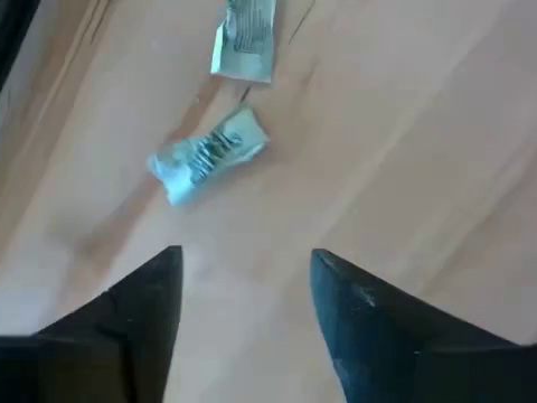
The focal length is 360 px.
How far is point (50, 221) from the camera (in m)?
0.206
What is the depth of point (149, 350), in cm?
7.2
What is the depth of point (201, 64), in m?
0.177
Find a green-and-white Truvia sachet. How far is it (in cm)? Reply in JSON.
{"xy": [243, 54], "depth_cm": 17.1}
